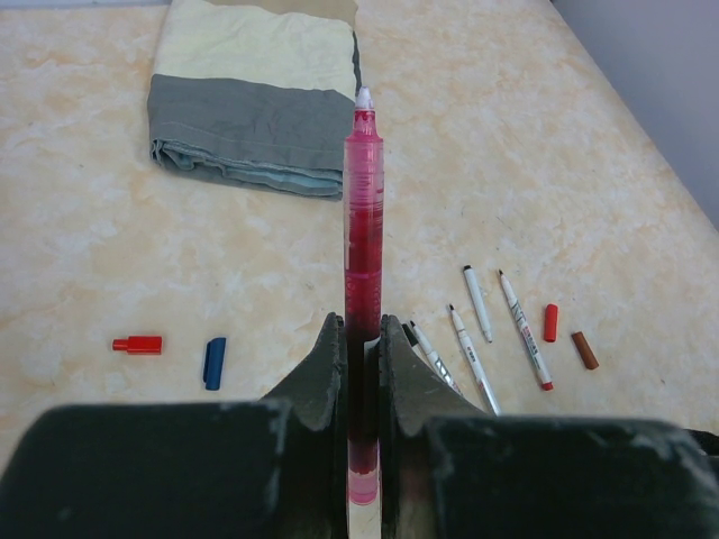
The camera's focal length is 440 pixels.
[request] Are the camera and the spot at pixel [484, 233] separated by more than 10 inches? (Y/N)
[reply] Y.
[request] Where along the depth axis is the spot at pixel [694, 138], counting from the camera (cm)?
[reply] It's about 68.9 centimeters away.
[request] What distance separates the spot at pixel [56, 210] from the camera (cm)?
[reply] That's 36.3 centimeters.
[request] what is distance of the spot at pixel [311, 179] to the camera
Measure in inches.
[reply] 17.2 inches, roughly.
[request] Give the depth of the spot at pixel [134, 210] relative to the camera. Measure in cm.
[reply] Looks like 38.5 centimeters.
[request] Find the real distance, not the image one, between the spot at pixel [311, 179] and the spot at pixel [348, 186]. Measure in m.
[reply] Somewhere around 0.349 meters.
